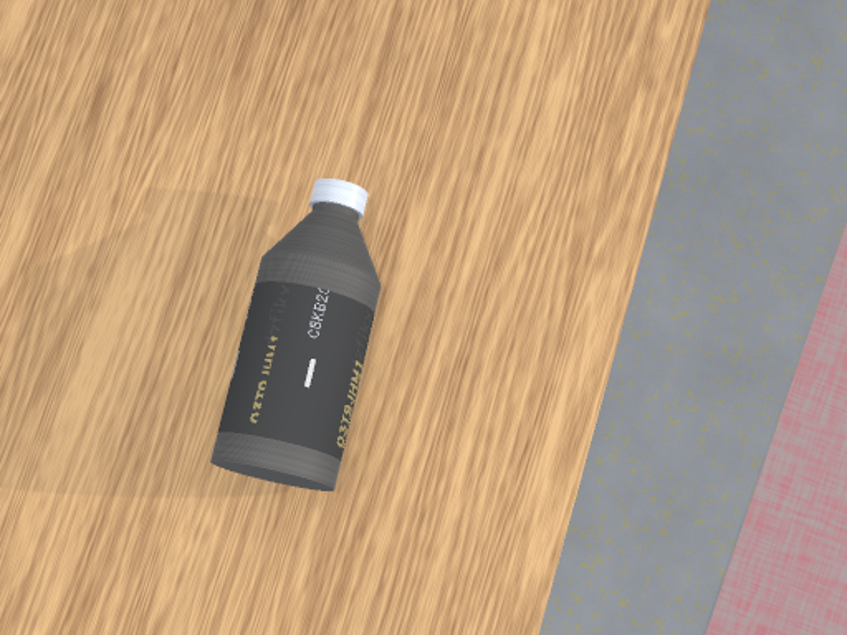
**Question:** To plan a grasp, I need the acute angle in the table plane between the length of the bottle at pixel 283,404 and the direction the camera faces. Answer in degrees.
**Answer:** 11 degrees

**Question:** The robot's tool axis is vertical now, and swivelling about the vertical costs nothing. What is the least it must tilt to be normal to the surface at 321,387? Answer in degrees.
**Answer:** 32 degrees

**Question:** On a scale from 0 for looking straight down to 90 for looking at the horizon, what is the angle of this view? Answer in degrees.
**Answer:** 13 degrees

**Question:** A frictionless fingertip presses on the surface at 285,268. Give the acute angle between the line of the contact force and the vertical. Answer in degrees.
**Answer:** 28 degrees

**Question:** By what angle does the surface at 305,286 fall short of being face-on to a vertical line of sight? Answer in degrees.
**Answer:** 4 degrees

